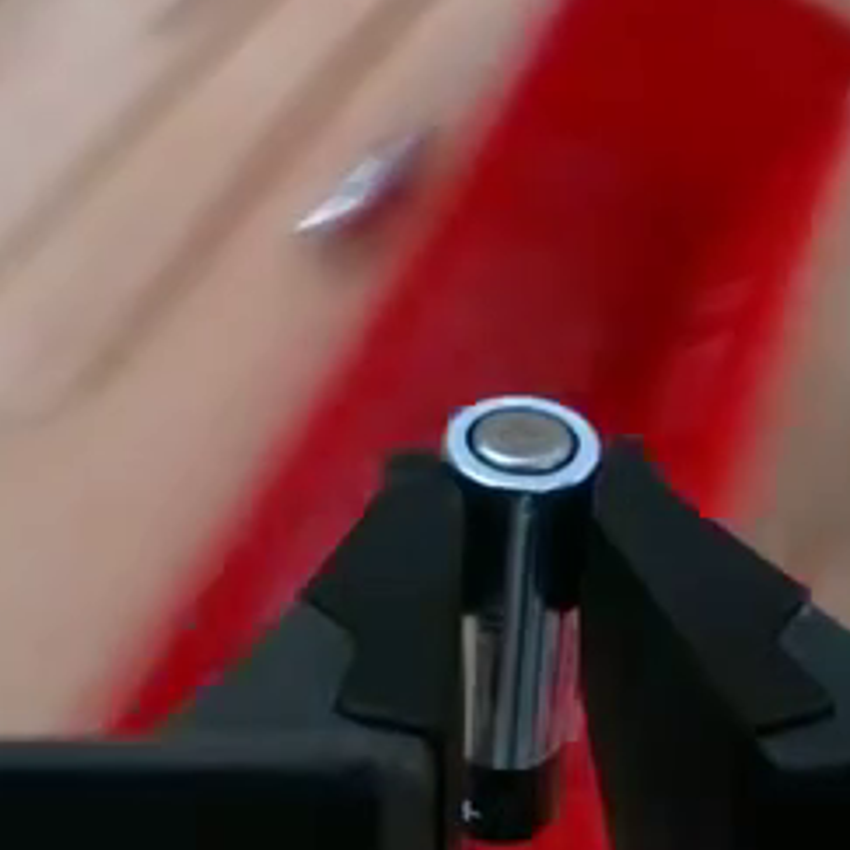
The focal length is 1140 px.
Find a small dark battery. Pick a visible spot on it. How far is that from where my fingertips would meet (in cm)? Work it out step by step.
Where the fingertips would meet: at (532, 515), depth: about 11.0 cm
Small dark battery: at (515, 445), depth: about 10.1 cm
Ahead = object depth - fingertip depth = 10.1 - 11.0 = -0.9 cm
Right of the fingertips: about -0.2 cm
Down from the fingertips: about -0.8 cm
Straight-line distance = sqrt(ahead^2 + right^2 + down^2) = sqrt((-0.9)^2 + (-0.2)^2 + (-0.8)^2) = 1.2 cm
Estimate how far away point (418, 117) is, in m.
0.406
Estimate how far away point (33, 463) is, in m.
0.315
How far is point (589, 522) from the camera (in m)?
0.093
